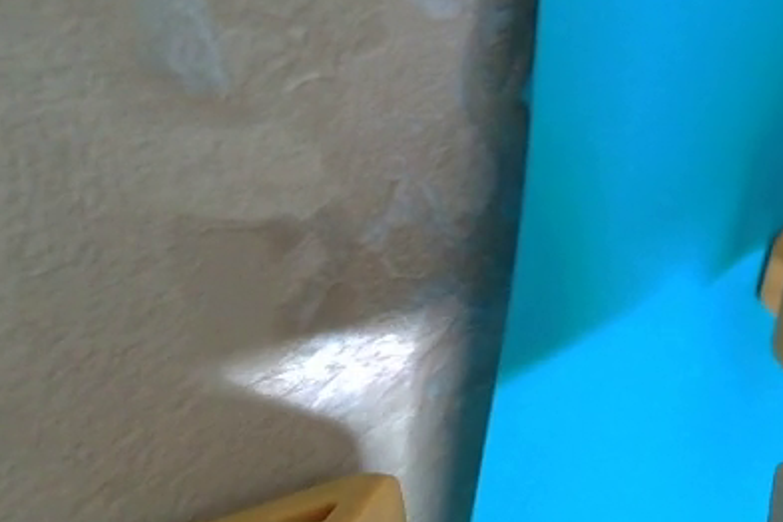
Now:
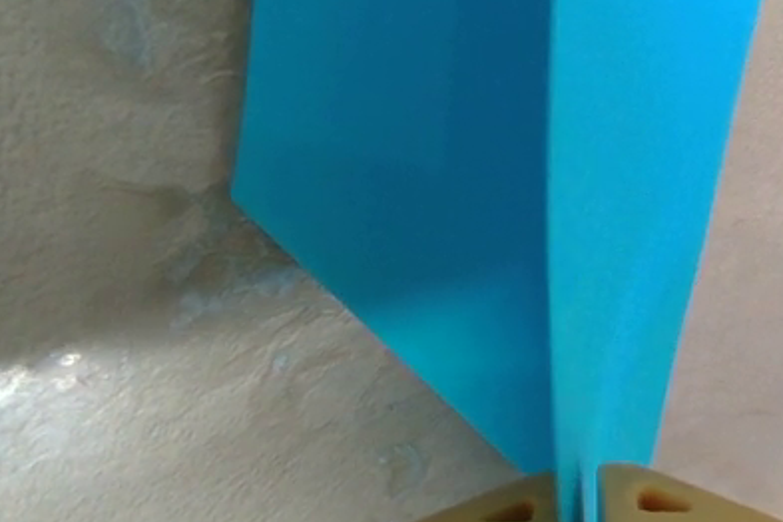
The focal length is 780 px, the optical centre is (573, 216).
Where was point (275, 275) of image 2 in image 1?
[411, 296]
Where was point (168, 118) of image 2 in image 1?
[259, 139]
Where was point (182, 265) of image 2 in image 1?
[308, 303]
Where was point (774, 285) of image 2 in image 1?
out of view
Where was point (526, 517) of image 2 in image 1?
on the gripper
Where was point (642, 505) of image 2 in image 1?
on the gripper
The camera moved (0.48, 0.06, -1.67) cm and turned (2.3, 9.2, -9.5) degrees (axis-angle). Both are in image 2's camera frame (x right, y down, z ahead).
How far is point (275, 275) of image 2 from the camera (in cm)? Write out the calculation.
Match in image 1: (411, 296)
Lens distortion: small
With the camera's turn undone = (411, 296) rotated by (-2.3, -9.2, 9.5) degrees = (260, 292)
Parallax in y = 292 - 275 = 17 px
Pixels from centre = 292 - 216 = 76 px
Depth = (focal length * move down - pixels from centre * move ahead) / parallax = (780 * 0.06 - 76 * (-1.67)) / 17 = (46.8 - (-126.92)) / 17 = 173.72 / 17 = 10.2 cm
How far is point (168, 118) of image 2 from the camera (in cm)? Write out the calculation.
Match in image 1: (259, 139)
Lens distortion: small
With the camera's turn undone = (259, 139) rotated by (-2.3, -9.2, 9.5) degrees = (121, 100)
Parallax in x = 121 - 168 = -47 px
Pixels from centre = 121 - 573 = -452 px
Depth = (focal length * move right - pixels from centre * move ahead) / parallax = (780 * 0.48 - (-452) * (-1.67)) / (-47) = (374.4 - 754.84) / (-47) = -380.44 / (-47) = 8.1 cm
